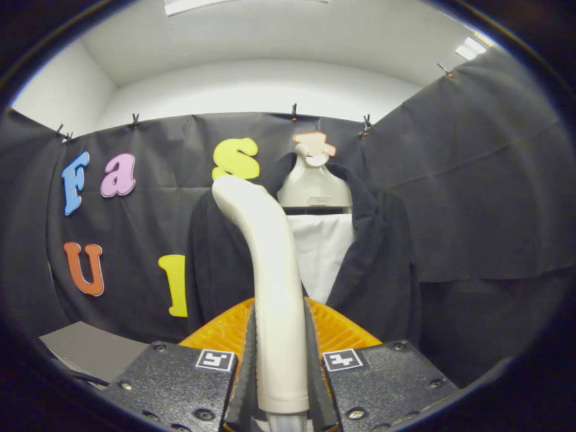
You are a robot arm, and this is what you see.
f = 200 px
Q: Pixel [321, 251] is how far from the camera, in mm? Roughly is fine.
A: 301
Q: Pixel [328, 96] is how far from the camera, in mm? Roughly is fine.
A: 942
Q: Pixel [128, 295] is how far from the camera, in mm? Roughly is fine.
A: 590
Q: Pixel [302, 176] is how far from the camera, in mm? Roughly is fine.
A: 344
